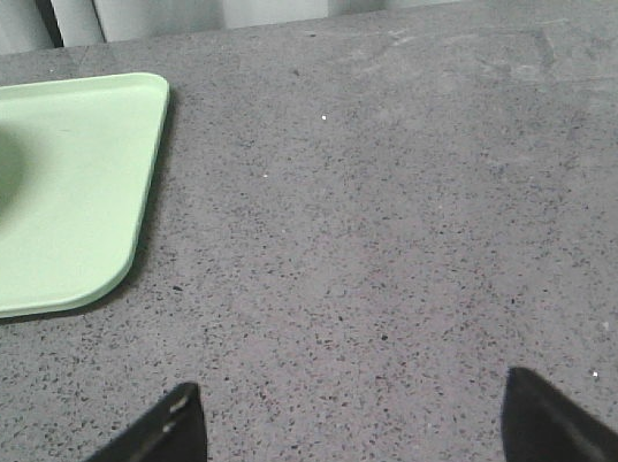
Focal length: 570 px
Projected onto the approach axis, the distance from the fingertips to the light-green tray at (70,146) comes to 34.1 cm.
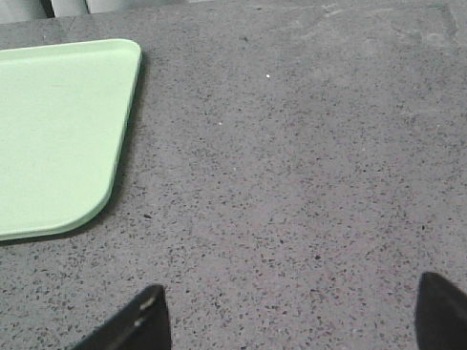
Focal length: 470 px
Projected onto the approach axis, the distance from the fingertips to the light-green tray at (57,100) comes to 34.0 cm.
